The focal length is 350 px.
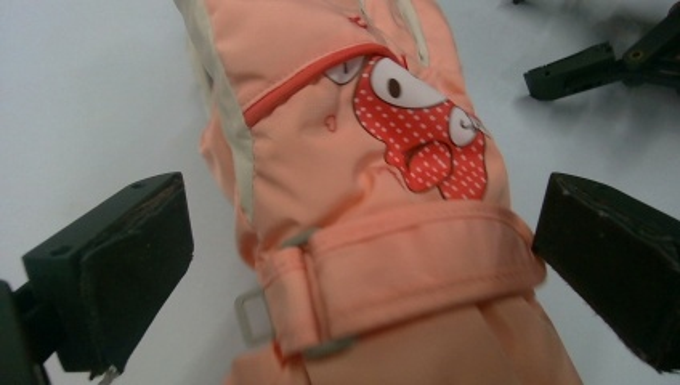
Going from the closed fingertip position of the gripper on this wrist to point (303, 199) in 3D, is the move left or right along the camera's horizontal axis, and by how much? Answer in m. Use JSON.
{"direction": "left", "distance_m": 0.020}

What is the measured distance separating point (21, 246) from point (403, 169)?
0.168 metres

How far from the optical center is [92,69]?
0.190 m

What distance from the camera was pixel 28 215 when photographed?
0.157 m

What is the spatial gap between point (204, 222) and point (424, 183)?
0.357 ft

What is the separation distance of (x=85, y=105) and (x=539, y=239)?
0.214 meters

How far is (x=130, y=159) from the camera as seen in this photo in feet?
0.567

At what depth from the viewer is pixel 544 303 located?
6.59 inches

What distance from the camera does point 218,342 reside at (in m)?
0.147

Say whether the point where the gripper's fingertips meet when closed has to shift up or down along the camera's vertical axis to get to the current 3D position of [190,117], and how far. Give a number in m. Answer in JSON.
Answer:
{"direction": "up", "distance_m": 0.042}

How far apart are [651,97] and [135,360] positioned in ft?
1.098

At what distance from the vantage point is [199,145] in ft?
0.591

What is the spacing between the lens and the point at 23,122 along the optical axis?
0.174 m

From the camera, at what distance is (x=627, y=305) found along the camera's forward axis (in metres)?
0.064

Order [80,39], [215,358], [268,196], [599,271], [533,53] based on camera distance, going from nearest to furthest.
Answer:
[599,271] → [268,196] → [215,358] → [80,39] → [533,53]

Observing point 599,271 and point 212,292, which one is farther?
point 212,292

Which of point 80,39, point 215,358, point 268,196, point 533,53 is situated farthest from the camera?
point 533,53

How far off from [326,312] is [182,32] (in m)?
0.198

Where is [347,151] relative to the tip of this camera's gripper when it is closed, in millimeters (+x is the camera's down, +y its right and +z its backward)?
(-14, -8, 6)

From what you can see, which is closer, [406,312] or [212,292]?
[406,312]

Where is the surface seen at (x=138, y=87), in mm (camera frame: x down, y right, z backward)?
(-58, -110, -189)

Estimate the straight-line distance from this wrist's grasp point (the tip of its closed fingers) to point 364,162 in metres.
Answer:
0.014

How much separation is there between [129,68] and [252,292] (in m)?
0.144

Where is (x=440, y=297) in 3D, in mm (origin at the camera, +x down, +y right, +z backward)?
(27, 26, -89)

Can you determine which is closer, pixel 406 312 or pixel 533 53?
pixel 406 312

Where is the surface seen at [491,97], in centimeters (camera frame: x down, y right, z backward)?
(-6.0, 9.4, -21.6)

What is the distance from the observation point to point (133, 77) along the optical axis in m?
0.191
